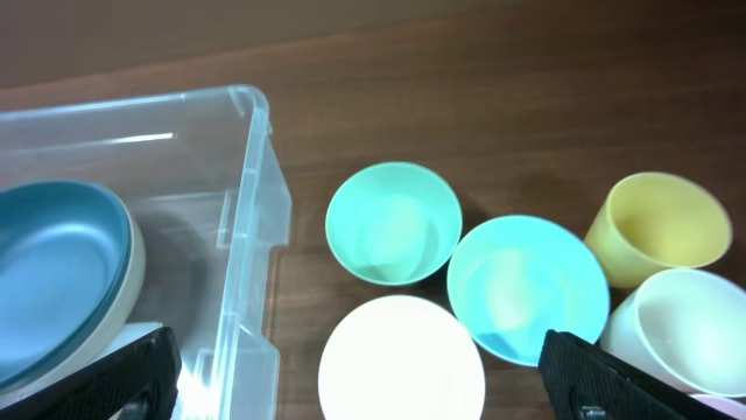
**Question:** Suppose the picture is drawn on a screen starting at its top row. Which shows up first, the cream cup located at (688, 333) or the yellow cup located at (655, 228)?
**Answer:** the yellow cup

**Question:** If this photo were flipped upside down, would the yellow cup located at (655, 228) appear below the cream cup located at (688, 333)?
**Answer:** yes

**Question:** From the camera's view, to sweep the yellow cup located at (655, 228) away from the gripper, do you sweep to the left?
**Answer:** no

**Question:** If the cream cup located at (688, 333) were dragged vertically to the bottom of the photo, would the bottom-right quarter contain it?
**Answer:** yes

